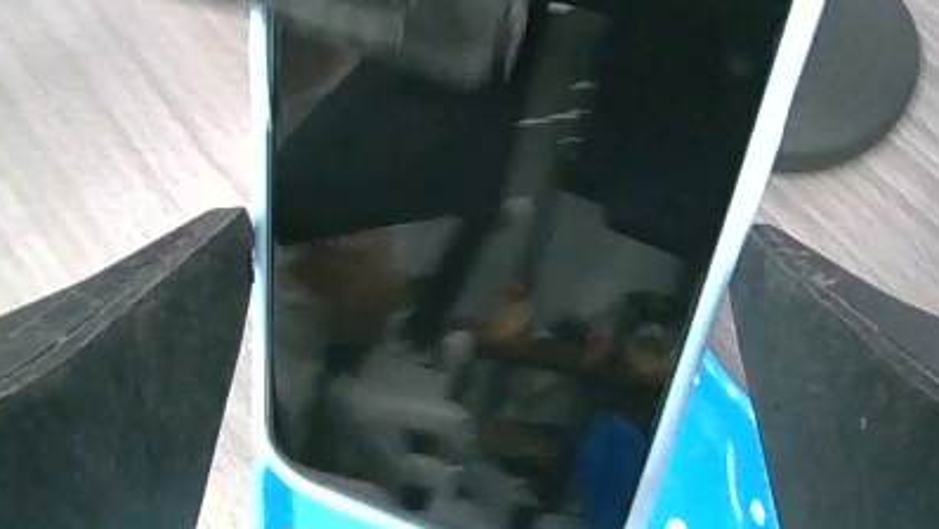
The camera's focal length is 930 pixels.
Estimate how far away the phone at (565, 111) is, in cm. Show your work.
True size: about 7.4 cm
Opposite edges: (254, 56), (774, 149)
Size in the image = sqrt((774 - 254)^2 + (149 - 56)^2) = 528 px
Depth = focal length * true size / size in the image = 930 * 7.4 / 528 = 13.0 cm
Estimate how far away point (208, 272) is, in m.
0.13
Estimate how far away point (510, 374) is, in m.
0.14
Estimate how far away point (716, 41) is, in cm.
11.4
